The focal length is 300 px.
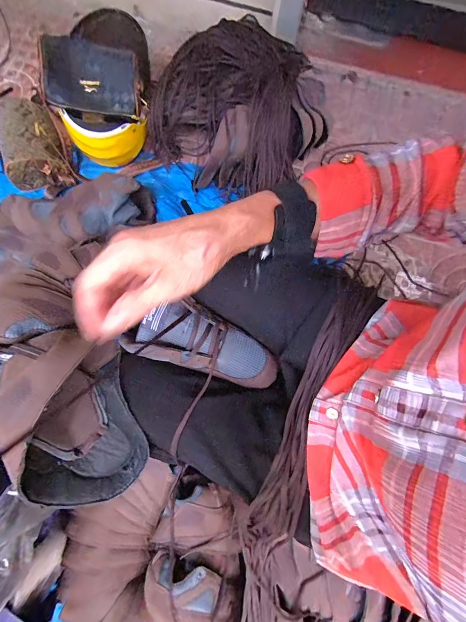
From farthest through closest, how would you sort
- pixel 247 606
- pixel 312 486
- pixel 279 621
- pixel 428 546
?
1. pixel 279 621
2. pixel 247 606
3. pixel 312 486
4. pixel 428 546

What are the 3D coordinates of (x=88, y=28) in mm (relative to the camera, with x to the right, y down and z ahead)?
(-337, -658, 688)

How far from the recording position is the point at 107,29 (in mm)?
694

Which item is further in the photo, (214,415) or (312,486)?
(214,415)

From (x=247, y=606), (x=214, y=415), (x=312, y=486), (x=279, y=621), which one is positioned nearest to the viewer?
(x=312, y=486)

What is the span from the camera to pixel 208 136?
844 mm

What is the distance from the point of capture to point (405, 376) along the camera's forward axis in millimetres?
214

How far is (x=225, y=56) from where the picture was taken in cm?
74.8

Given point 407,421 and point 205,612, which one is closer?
point 407,421

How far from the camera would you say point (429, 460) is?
0.177 metres

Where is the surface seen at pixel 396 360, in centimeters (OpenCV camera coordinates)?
(15.4, 4.7, 27.8)

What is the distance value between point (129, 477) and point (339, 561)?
265 millimetres

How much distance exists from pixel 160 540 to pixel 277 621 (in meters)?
0.252

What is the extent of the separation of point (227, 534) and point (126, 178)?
2.517 ft

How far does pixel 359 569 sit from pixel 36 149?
1053 mm

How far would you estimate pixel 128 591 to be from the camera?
0.543m

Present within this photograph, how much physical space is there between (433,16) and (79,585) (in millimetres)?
1784

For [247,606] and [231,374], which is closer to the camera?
[231,374]

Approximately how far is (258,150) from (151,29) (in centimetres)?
68.2

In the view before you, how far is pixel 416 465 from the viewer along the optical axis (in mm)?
184

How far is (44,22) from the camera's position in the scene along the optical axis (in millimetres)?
1014

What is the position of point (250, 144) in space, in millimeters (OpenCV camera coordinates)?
(43, -419, 745)

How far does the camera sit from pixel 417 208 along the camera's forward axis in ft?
0.816
